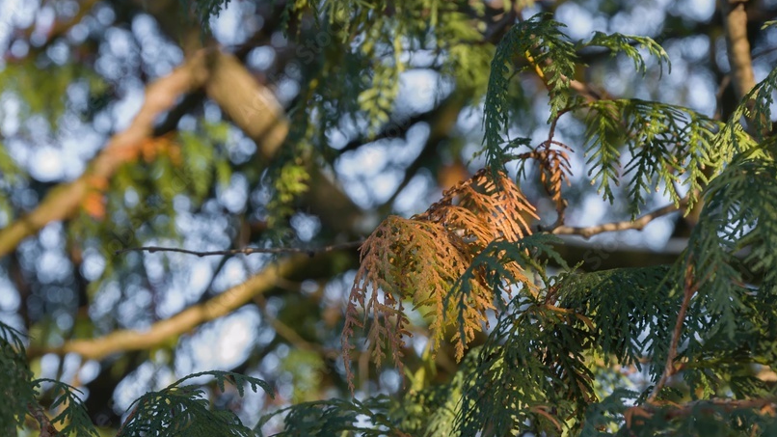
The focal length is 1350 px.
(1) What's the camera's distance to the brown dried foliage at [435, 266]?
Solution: 26.1 in.
